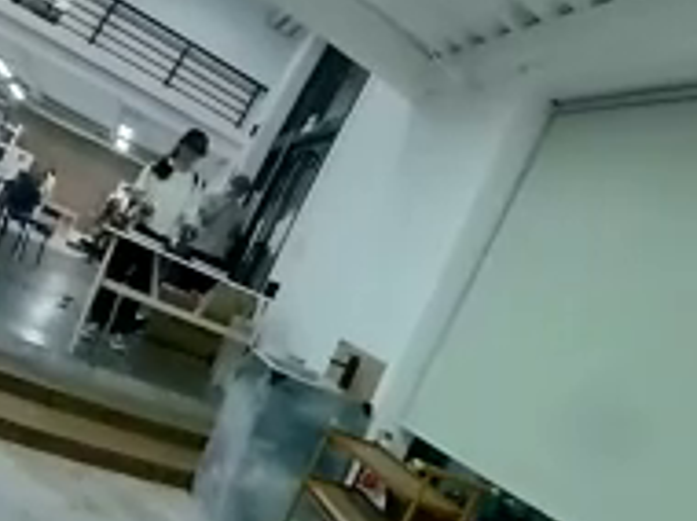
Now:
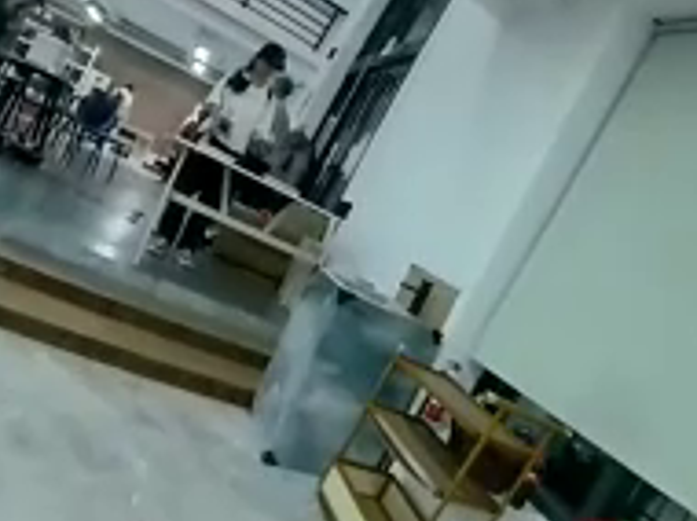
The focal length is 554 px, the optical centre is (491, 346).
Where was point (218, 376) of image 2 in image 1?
[158, 459]
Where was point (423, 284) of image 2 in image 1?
[351, 359]
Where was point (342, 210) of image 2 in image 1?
[270, 290]
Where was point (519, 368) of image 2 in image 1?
[445, 435]
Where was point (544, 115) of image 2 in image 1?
[456, 195]
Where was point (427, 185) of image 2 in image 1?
[350, 263]
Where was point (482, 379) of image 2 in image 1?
[412, 447]
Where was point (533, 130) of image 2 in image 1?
[446, 209]
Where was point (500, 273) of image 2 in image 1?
[424, 345]
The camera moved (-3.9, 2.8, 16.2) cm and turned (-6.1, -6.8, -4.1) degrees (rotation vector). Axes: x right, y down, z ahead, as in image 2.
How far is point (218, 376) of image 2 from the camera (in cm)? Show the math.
Same point in image 1: (158, 459)
Lens distortion: too large to triangulate
Depth by eye: about 244.4 cm
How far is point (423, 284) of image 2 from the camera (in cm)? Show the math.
Same point in image 1: (351, 359)
Lens distortion: small
With the camera's turn undone = (351, 359) rotated by (6.1, 6.8, 4.1) degrees = (420, 293)
Parallax in y = 293 - 284 = 9 px, too small to triangulate
Depth by eye: about 252.3 cm
